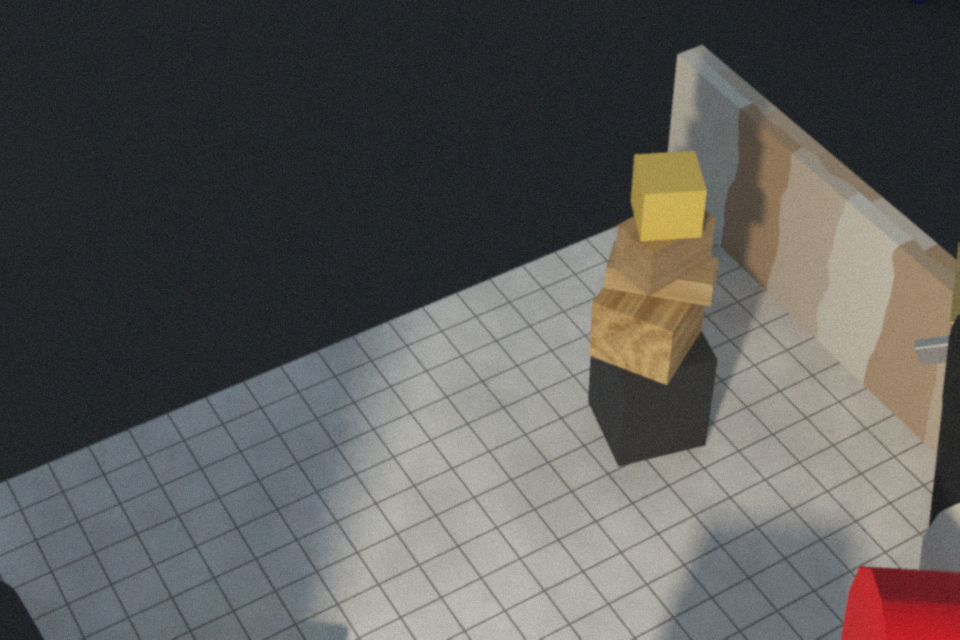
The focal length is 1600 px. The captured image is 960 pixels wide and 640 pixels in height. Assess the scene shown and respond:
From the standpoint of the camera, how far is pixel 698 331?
0.925 metres

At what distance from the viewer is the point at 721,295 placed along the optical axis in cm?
105.9

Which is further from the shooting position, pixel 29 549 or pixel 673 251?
pixel 29 549

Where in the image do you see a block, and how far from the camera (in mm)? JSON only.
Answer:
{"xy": [660, 255], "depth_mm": 850}

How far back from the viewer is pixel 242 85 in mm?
2641

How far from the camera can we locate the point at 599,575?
90.1 cm

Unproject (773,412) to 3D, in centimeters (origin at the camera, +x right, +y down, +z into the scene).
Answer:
(18.1, 5.7, 98.6)

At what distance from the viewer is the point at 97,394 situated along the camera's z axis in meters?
2.159

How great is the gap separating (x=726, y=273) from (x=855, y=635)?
0.519 metres

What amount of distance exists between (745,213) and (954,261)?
0.571 feet

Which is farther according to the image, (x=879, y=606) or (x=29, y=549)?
(x=29, y=549)

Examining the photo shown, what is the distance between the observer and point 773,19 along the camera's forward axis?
9.059ft

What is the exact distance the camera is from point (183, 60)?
2692mm

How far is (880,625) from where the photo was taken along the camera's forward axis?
0.533 metres

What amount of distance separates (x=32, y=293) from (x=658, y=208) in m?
1.637

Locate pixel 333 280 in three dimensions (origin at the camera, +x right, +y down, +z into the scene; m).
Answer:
(-0.211, -0.057, 2.311)

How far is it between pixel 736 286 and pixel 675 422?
0.516 ft

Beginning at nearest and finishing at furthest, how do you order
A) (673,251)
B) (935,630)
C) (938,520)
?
1. (935,630)
2. (938,520)
3. (673,251)
